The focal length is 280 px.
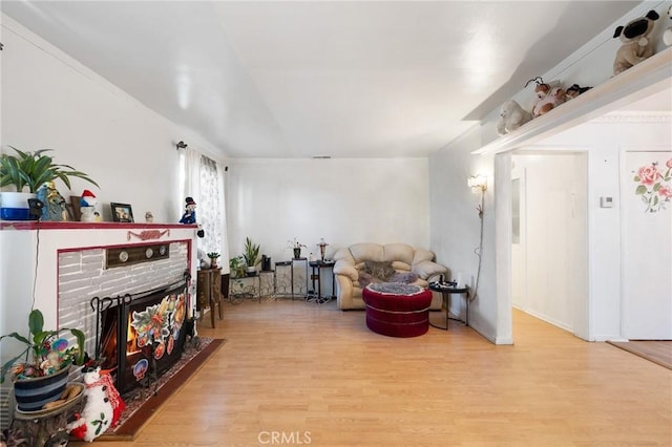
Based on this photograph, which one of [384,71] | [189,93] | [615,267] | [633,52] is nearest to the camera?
[633,52]

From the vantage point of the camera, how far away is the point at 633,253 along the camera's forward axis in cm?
322

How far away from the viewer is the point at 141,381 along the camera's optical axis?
225 cm

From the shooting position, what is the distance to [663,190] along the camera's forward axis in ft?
10.6

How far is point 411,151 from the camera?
16.4ft

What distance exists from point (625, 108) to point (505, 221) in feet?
5.78

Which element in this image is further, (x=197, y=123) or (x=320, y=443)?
(x=197, y=123)

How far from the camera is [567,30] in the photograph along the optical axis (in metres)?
1.83

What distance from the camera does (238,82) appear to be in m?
2.47

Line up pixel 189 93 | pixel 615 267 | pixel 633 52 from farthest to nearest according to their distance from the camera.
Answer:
pixel 615 267
pixel 189 93
pixel 633 52

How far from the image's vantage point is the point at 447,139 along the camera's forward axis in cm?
424

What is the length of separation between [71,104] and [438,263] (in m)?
4.94

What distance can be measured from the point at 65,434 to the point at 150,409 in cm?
49

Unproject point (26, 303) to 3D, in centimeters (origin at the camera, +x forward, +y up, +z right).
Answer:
(157, -45, -173)

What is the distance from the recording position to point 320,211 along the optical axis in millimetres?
5516

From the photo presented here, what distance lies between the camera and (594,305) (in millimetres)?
3203

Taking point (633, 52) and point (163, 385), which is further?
point (163, 385)

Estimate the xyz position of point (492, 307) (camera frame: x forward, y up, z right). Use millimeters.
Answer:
(3260, -985, 1829)

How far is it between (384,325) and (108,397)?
2.69 metres

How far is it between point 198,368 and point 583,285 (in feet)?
14.0

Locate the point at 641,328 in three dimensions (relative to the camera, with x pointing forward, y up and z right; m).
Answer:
(3.20, -1.21, 3.49)

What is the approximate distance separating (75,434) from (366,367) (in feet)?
6.97

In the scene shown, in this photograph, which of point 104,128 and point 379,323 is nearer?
point 104,128
